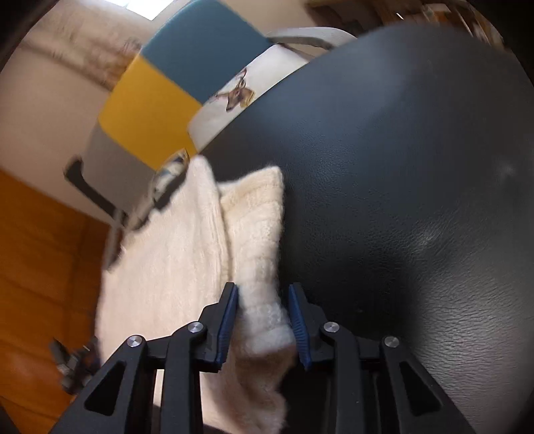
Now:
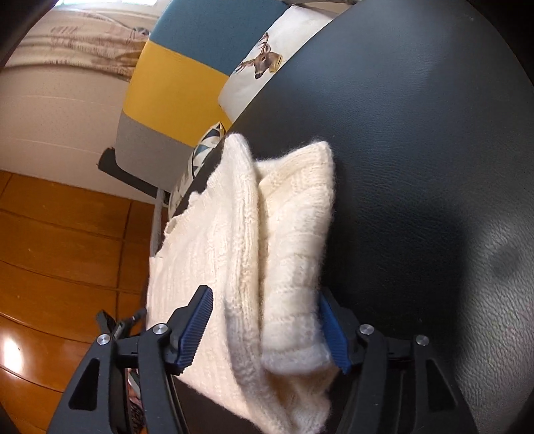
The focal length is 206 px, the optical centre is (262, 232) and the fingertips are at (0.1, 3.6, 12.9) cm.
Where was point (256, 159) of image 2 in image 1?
[217, 181]
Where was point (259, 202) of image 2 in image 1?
[222, 216]
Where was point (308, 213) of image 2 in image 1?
[263, 224]
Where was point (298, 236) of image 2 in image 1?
[256, 243]
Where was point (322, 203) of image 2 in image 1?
[274, 216]
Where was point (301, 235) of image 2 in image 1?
[258, 242]
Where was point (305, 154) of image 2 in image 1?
[260, 176]
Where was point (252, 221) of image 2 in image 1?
[220, 229]
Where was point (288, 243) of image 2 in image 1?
[248, 249]
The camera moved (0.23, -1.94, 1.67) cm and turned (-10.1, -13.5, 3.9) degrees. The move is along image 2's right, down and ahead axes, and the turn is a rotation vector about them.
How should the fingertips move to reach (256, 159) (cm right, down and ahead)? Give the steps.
Match in image 1: (217, 181)
Lens distortion: too large to triangulate
Depth by eye ≈ 22.0 cm
Right of the camera ≈ -0.7 cm
Down from the camera ≈ -8.1 cm
From the fingertips = (right, down, depth) - fingertips = (-0.7, -8.1, 22.0) - (0.1, 3.6, 12.9) = (-0.8, -11.7, 9.1) cm
Between the fingers? no
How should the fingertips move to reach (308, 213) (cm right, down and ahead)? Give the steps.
Match in image 1: (263, 224)
Lens distortion: small
Corrected for the turn = (263, 224) rotated by (10.1, 13.5, -3.9) degrees = (311, 184)
Disparity in y = 184 - 213 = -29 px
Pixels from centre = 184 - 232 = -48 px
Depth = (focal length · move down - pixels from centre · move ahead) / disparity = (206 · (-1.94) - (-48) · 1.67) / (-29) = (-399.64 - (-80.16)) / (-29) = -319.48 / (-29) = 11.0 cm
Right of the camera = (x - centre x) · depth / focal length = (308 - 262) · 11.0 / 206 = 2.5 cm
Down from the camera = (y - centre y) · depth / focal length = (213 - 232) · 11.0 / 206 = -1.0 cm
From the fingertips = (right, down, depth) - fingertips = (2.5, -1.0, 11.0) - (0.1, 3.6, 12.9) = (2.4, -4.6, -1.9) cm
Between the fingers? no
